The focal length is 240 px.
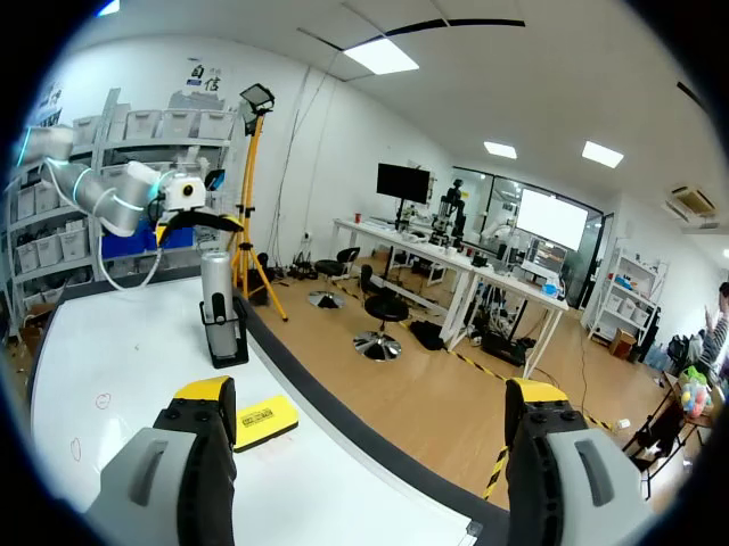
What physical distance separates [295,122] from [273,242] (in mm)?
1467

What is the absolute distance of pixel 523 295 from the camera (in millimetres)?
1406

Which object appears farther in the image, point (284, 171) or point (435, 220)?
point (435, 220)

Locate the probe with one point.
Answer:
[216,284]

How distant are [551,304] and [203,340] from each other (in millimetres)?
1791

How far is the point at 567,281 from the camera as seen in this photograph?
13.338 feet

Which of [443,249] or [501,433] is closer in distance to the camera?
[501,433]

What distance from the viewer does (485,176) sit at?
193.65 inches

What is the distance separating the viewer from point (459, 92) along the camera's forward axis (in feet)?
7.094

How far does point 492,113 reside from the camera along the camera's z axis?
2.374 metres

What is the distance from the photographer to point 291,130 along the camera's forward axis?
2250 millimetres

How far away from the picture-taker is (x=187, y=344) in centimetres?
35.9

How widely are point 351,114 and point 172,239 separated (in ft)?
8.922

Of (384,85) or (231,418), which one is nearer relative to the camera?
(231,418)

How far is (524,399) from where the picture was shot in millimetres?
67

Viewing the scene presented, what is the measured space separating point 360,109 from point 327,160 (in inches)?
39.05

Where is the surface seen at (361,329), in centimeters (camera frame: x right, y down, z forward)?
(-7.6, 43.2, 201.1)

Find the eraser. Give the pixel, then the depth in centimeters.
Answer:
[264, 421], 25.2 centimeters

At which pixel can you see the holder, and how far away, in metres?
[224, 340], 0.331 metres

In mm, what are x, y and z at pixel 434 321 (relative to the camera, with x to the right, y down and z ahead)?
(660, 442, 2394)
